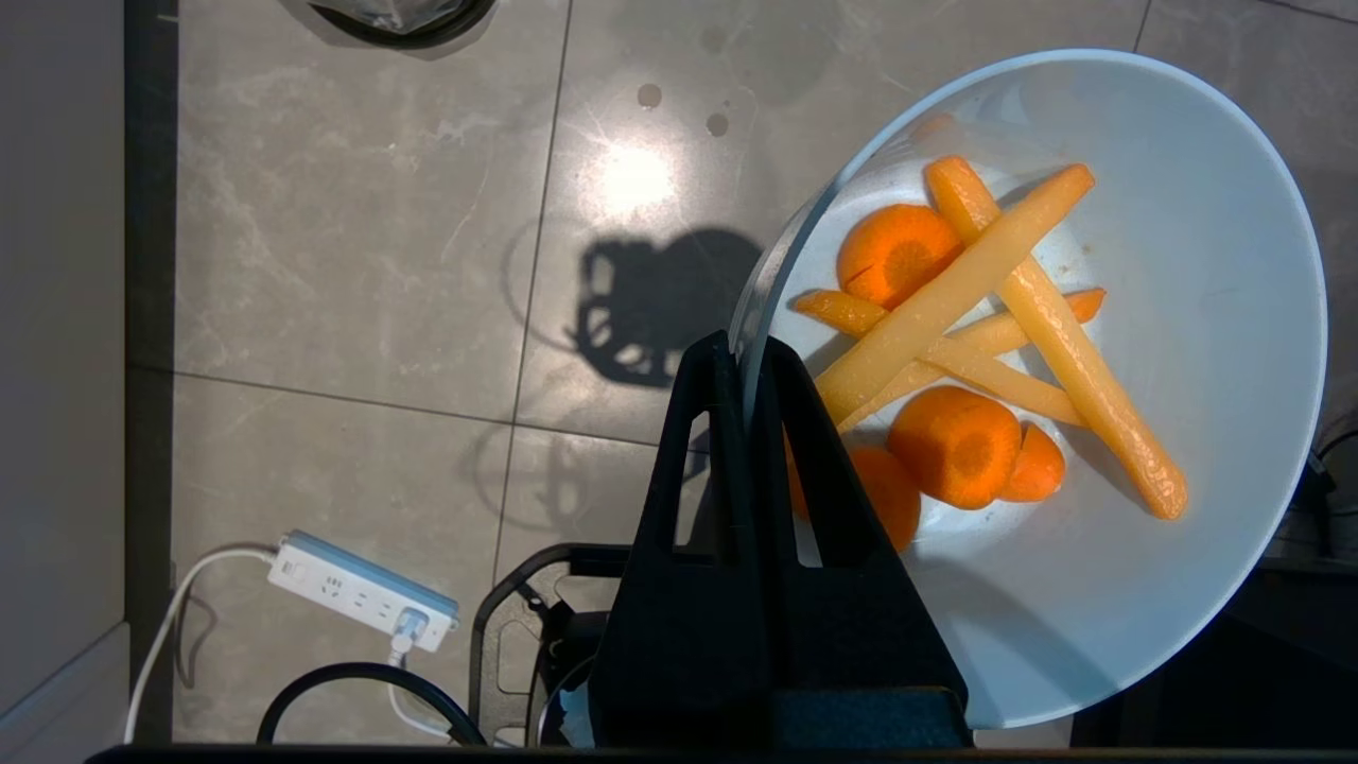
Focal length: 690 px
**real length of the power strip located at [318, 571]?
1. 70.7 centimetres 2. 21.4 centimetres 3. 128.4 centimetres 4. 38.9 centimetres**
2

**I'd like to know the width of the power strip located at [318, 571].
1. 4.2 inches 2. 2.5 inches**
2

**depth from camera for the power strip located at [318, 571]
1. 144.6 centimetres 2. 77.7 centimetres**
2

